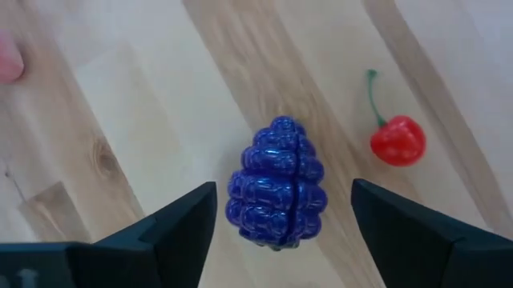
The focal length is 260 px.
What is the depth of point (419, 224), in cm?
6.6
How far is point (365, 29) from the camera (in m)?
0.146
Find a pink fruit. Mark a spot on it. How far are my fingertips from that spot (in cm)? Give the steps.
Where the fingertips would meet: at (283, 192), depth ~ 11.0 cm
Pink fruit: at (13, 60), depth ~ 16.6 cm
Forward = object depth - fingertip depth = 16.6 - 11.0 = 5.6 cm
Right of the fingertips ~ -16.8 cm
Down from the fingertips ~ -7.5 cm
Straight-line distance = sqrt(forward**2 + right**2 + down**2) = sqrt(5.6**2 + (-16.8)**2 + (-7.5)**2) = 19.2 cm
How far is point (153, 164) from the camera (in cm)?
16.6
